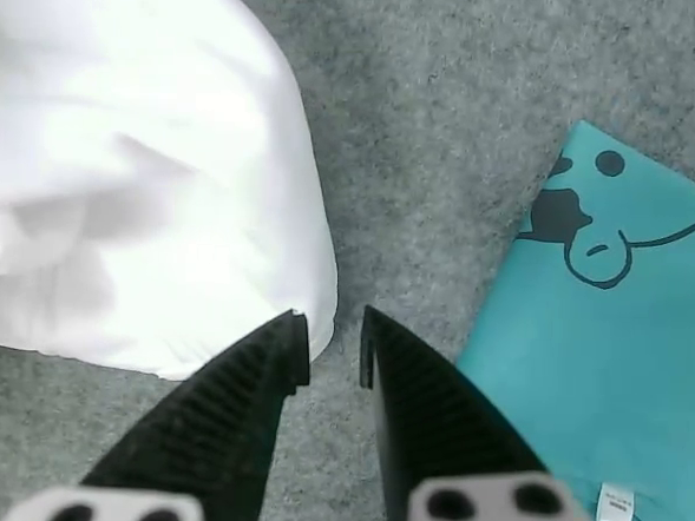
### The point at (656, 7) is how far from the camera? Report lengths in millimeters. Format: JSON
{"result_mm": 206}

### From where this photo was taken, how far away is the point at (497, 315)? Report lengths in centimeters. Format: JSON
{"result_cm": 21.5}

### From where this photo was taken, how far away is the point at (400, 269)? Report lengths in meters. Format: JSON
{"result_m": 0.222}

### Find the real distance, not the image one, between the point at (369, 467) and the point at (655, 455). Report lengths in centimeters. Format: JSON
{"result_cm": 12.0}

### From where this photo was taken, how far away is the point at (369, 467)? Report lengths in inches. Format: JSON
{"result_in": 9.7}

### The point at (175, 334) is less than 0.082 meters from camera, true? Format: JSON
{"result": false}

